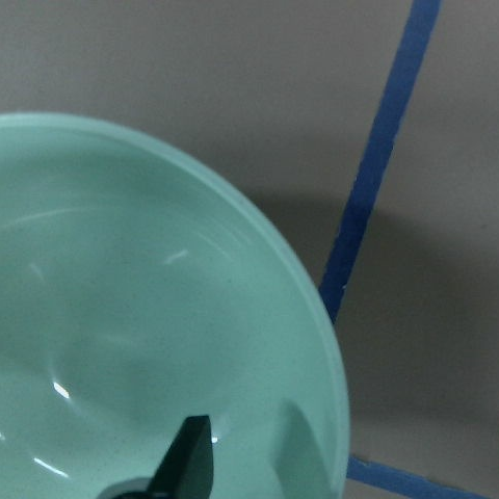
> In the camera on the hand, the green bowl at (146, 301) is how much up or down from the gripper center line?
Up by 3.7 cm.
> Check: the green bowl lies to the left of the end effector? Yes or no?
Yes.
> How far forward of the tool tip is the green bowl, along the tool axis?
Around 1.9 cm.
